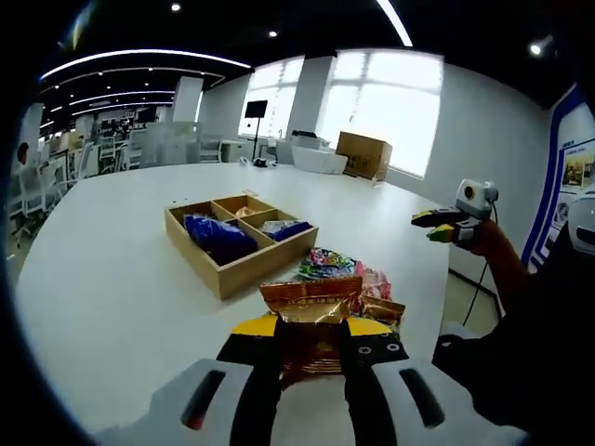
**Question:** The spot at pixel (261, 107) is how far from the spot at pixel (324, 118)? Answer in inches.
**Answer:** Approximately 47.6 in.

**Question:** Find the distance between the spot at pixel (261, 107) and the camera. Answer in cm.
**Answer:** Approximately 293.9 cm.

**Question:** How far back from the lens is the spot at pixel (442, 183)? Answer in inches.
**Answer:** Approximately 71.3 in.

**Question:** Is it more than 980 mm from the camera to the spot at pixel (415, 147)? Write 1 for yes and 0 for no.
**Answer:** 1

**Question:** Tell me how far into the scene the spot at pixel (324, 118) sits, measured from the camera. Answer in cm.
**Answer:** Approximately 266.6 cm.

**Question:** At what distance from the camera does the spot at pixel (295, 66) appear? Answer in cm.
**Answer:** Approximately 274.8 cm.

